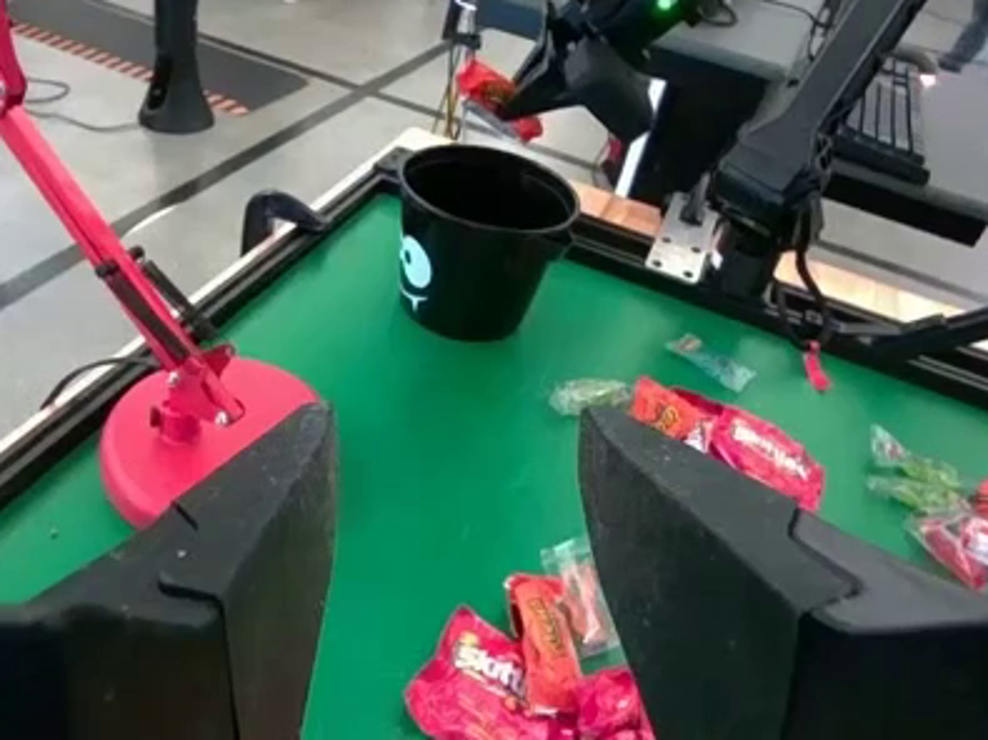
Aligning with the red candy bag seen at (466, 688). Lateral correction? Vertical correction in cm? Answer in JSON. Positive means left and down. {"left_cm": -2.9, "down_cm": 27.3}
how much the gripper must go left-right, up-down and front-back for touching the red sweet seen at (539, 616) in cm? Answer in JSON. Positive means left and down and forward. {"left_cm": -7.1, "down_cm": 25.8, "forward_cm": 25.9}
What's the approach-axis offset to the red candy bag seen at (466, 688) from the fingertips in cm? Answer in JSON. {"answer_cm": 22.3}
